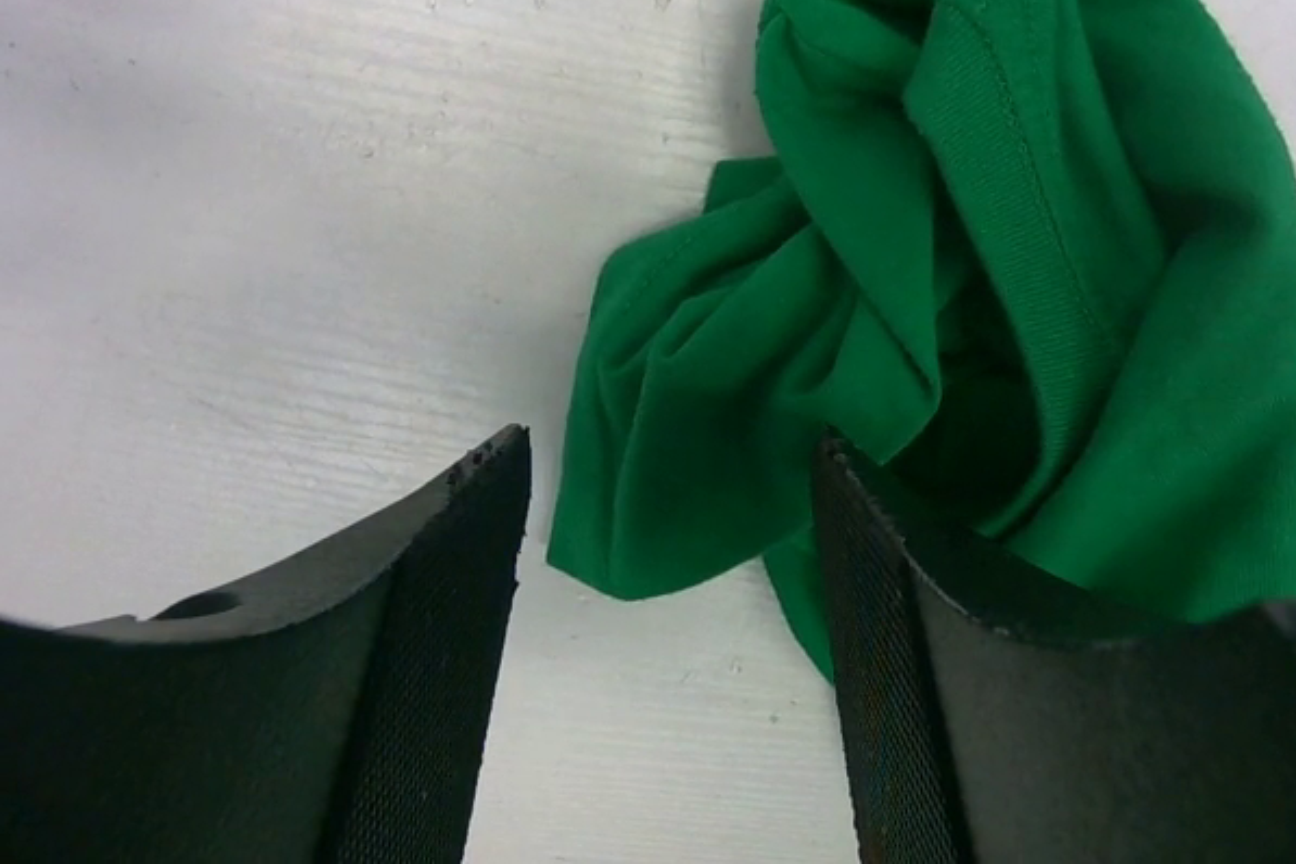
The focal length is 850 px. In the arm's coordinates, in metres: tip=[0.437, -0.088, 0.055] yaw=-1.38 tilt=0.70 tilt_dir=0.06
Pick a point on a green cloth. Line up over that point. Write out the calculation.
Green cloth: pixel (1014, 257)
Going straight down, the gripper lands at: (658, 476)
Gap right in the image ~ 0.061 m
Gap up in the image ~ 0.040 m
Image right, in the arm's axes = (cos(yaw), sin(yaw)) = (cos(-1.38), sin(-1.38)) = (0.190, -0.982)
Image up, in the arm's axes = (-sin(yaw), cos(yaw)) = (0.982, 0.190)
Move = gap right * image right + gap up * image up = 0.061 * (0.190, -0.982) + 0.040 * (0.982, 0.190) = (0.051, -0.052) m
Goal = tip + move = (0.437, -0.088) + (0.051, -0.052) = (0.488, -0.140) m
Distance to move = sqrt(0.051**2 + (-0.052)**2) = 0.073 m
Lined up already (within 0.02 m)? 0.073 >= 0.02, so no
